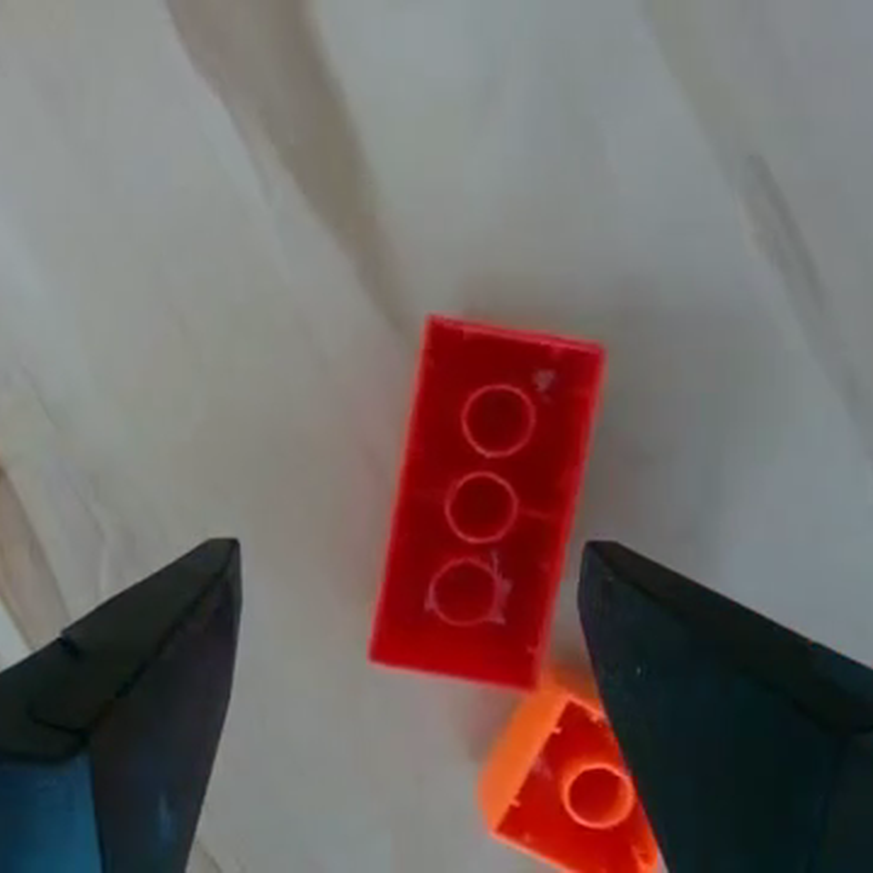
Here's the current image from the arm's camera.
Input: Can you tell me how I should move the hand, sideways, vertically and forward or back, to get to the orange block at <578, 801>? Use a full sentence.
Output: The arm brings its fingertips to the orange block at <578, 801> by translating the gripper 3.2 centimetres to the right, 5.6 centimetres down and 1.7 centimetres forward.
Input: how far away is the red block at <486, 495> from the camera in this shot
Use a full sentence.
Output: In camera coordinates, the red block at <486, 495> has a depth of 13.9 centimetres.
Input: Is the red block at <486, 495> on the left or right of the gripper as seen in the photo? Use a full sentence.
Output: The lateral correction needed for the red block at <486, 495> is to the right.
